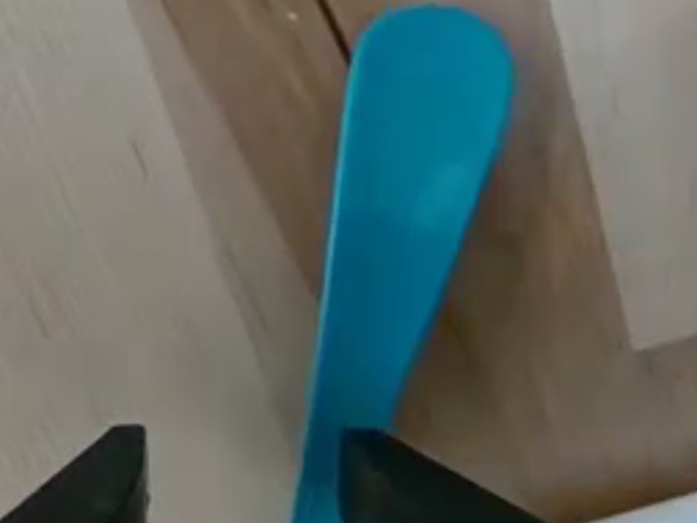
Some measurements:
From this vantage point, how far off is the point at (312, 260), in millimeters?
=> 104 mm
Tell me the distance from the viewpoint to the teal fork seen at (395, 249). Answer in millimeters.
=> 102 mm
Estimate the camera's range to the point at (219, 367). Answer in millimeters.
=> 107 mm
Say how far the point at (86, 337) is from the teal fork seen at (395, 249). Answer in millimeters.
=> 38 mm
i need the depth for the point at (403, 361)
Answer in millimeters.
=> 105 mm
Tell me the distance between the point at (665, 392) and the point at (403, 361). Answer in millimeters.
=> 31 mm
